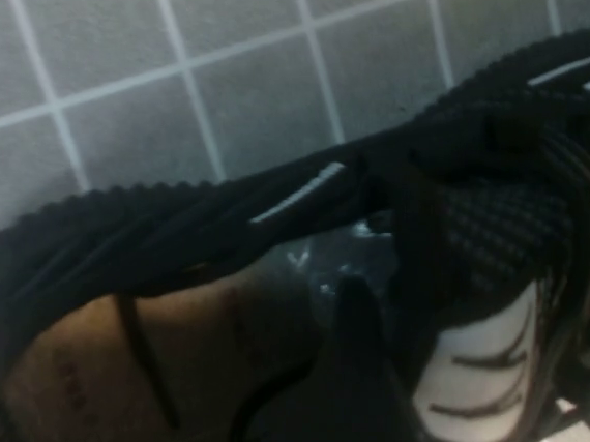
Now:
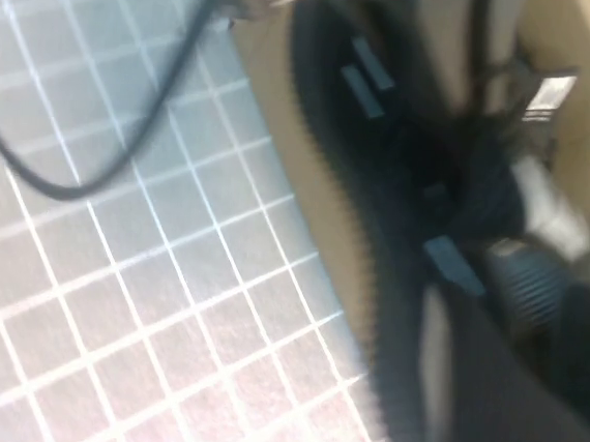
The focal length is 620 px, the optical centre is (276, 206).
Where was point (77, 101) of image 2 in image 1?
out of view
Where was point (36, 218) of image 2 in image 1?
[199, 60]
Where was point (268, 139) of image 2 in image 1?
out of view
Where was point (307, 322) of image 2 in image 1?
out of view
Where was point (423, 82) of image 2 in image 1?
moved
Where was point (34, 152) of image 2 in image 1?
out of view
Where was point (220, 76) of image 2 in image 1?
out of view
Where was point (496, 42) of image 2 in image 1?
moved
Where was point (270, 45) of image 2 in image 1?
out of view
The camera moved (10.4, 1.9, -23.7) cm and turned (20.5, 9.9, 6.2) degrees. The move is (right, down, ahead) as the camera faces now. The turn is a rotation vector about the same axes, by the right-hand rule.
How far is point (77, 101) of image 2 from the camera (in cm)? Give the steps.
In image 1: out of view, so can't triangulate
Estimated depth: about 44.0 cm
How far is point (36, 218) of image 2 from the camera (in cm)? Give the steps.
In image 1: (199, 60)
Lens distortion: small
Corrected for the turn = (199, 60) rotated by (-20.5, -9.9, -6.2) degrees = (84, 299)
Disparity in y = 299 - 218 = 81 px
Pixels from centre = 299 - 206 = 93 px
Depth = (focal length * move down - pixels from centre * move ahead) / disparity = (620 * 1.9 - 93 * (-23.7)) / 81 = (1178 - (-2204.1)) / 81 = 3382.1 / 81 = 41.8 cm
